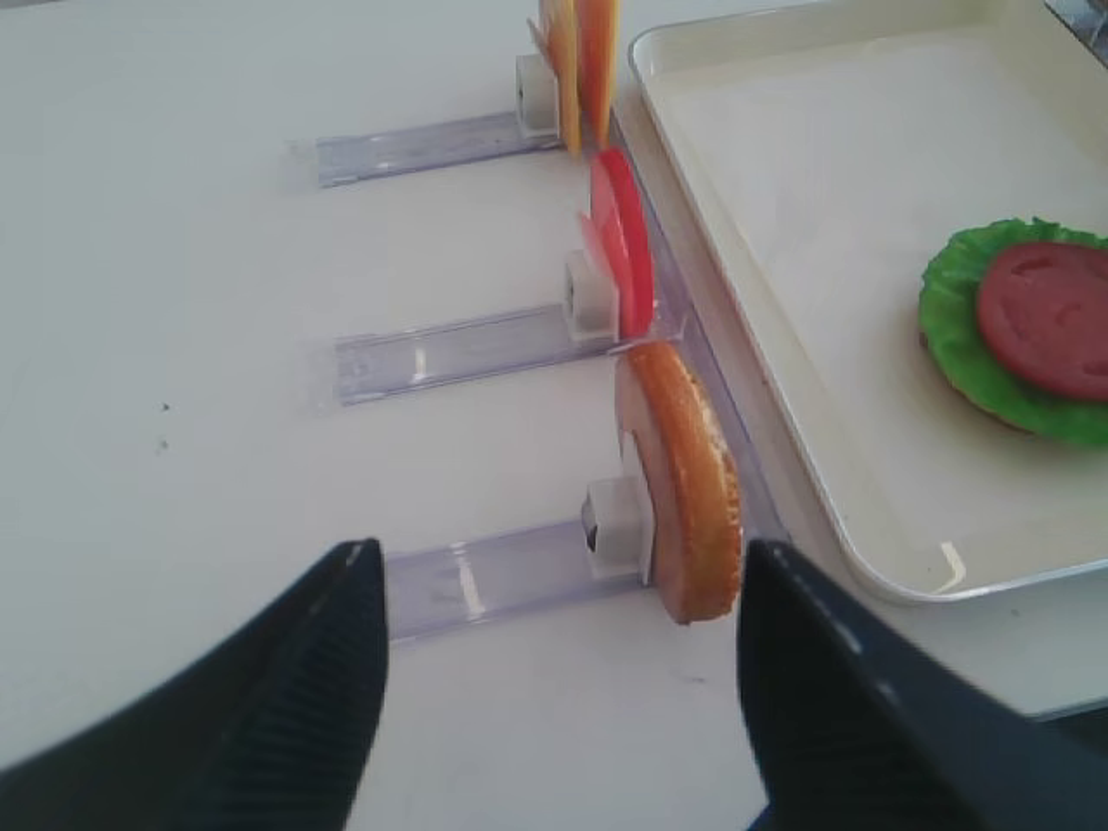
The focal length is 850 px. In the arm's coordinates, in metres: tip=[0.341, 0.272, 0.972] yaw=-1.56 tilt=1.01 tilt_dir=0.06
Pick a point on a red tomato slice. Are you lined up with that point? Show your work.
Red tomato slice: pixel (1044, 289)
Going straight down, the gripper lands at: (603, 819)
Error right in the image: about 0.200 m
Error up in the image: about 0.200 m
Image right, in the arm's axes = (cos(yaw), sin(yaw)) = (cos(-1.56), sin(-1.56)) = (0.011, -1.000)
Image up, in the arm's axes = (-sin(yaw), cos(yaw)) = (1.000, 0.011)
Move = error right * image right + error up * image up = 0.200 * (0.011, -1.000) + 0.200 * (1.000, 0.011) = (0.202, -0.198) m
New position = tip + move = (0.341, 0.272) + (0.202, -0.198) = (0.543, 0.074) m
Distance to move = sqrt(0.202^2 + (-0.198)^2) = 0.283 m
Lined up (within 0.02 m)? 0.283 >= 0.02, so no
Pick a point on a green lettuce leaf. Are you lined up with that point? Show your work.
Green lettuce leaf: pixel (956, 272)
Going straight down, the gripper lands at: (603, 819)
Error right in the image: about 0.169 m
Error up in the image: about 0.216 m
Image right, in the arm's axes = (cos(yaw), sin(yaw)) = (cos(-1.56), sin(-1.56)) = (0.011, -1.000)
Image up, in the arm's axes = (-sin(yaw), cos(yaw)) = (1.000, 0.011)
Move = error right * image right + error up * image up = 0.169 * (0.011, -1.000) + 0.216 * (1.000, 0.011) = (0.218, -0.167) m
New position = tip + move = (0.341, 0.272) + (0.218, -0.167) = (0.559, 0.105) m
Distance to move = sqrt(0.218^2 + (-0.167)^2) = 0.275 m
Lined up (within 0.02 m)? 0.275 >= 0.02, so no
